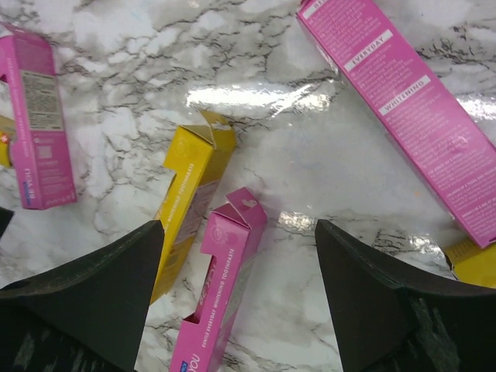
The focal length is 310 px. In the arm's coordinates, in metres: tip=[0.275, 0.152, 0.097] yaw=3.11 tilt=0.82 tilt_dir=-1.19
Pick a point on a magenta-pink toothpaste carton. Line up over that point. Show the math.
Magenta-pink toothpaste carton: at (40, 158)
Where the gripper would land: (287, 199)
Offset right in the picture ≈ -0.231 m
Offset up in the picture ≈ 0.031 m
Picture right, in the arm's axes = (cos(yaw), sin(yaw)) = (cos(3.11), sin(3.11)) = (-1.000, 0.032)
Picture up, in the arm's axes = (-sin(yaw), cos(yaw)) = (-0.032, -1.000)
Move = offset right · picture right + offset up · picture up = -0.231 · (-1.000, 0.032) + 0.031 · (-0.032, -1.000) = (0.230, -0.038) m
New position = tip + move = (0.275, 0.152) + (0.230, -0.038) = (0.505, 0.114) m
Length of the move = √(0.230² + (-0.038)²) = 0.233 m
Lined up before the move (within 0.02 m)? 0.233 ≥ 0.02, so no
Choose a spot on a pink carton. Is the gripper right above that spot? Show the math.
Pink carton: at (438, 136)
Where the gripper would land: (287, 199)
Offset right in the picture ≈ 0.090 m
Offset up in the picture ≈ 0.044 m
Picture right, in the arm's axes = (cos(yaw), sin(yaw)) = (cos(3.11), sin(3.11)) = (-1.000, 0.032)
Picture up, in the arm's axes = (-sin(yaw), cos(yaw)) = (-0.032, -1.000)
Move = offset right · picture right + offset up · picture up = 0.090 · (-1.000, 0.032) + 0.044 · (-0.032, -1.000) = (-0.091, -0.041) m
New position = tip + move = (0.275, 0.152) + (-0.091, -0.041) = (0.184, 0.111) m
Length of the move = √((-0.091)² + (-0.041)²) = 0.100 m
Lined up (within 0.02 m)? 0.100 ≥ 0.02, so no
